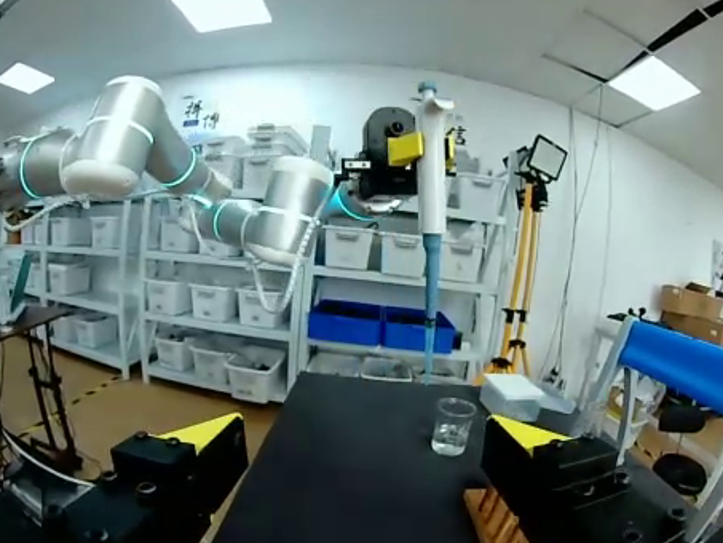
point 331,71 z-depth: 241 centimetres
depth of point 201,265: 240 centimetres
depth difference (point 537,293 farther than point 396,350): 54 centimetres
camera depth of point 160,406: 175 centimetres
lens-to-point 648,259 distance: 240 centimetres
